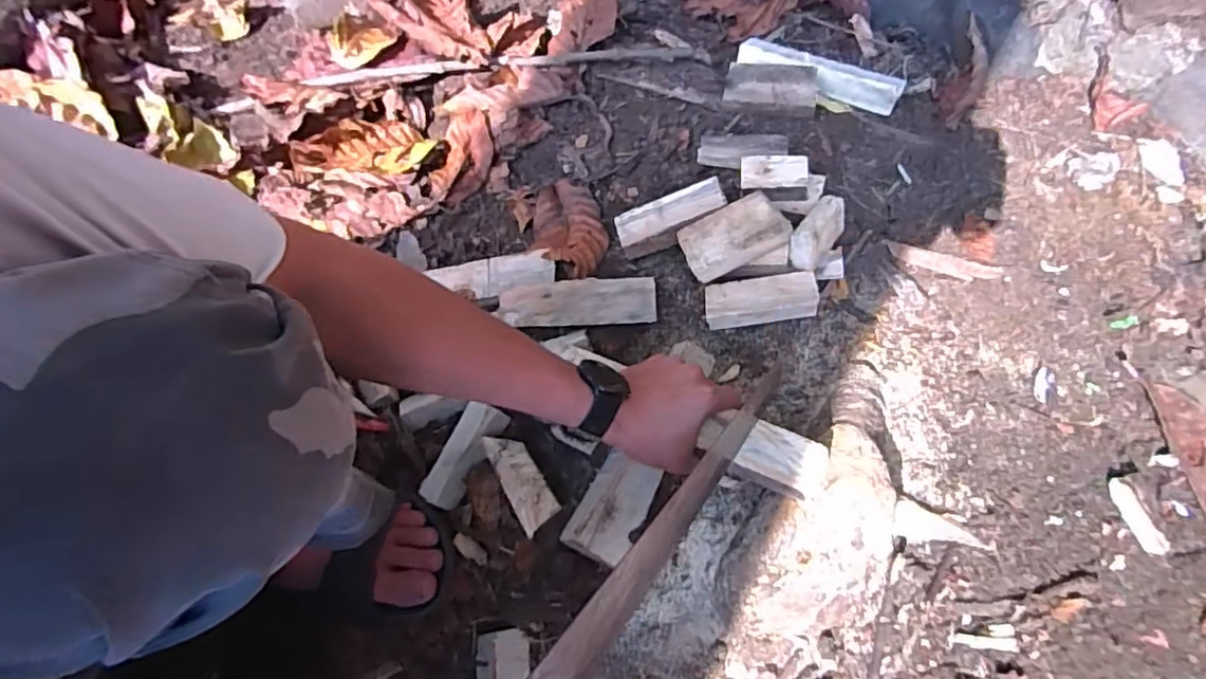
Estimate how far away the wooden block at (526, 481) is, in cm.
56.0
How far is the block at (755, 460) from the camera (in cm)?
49.6
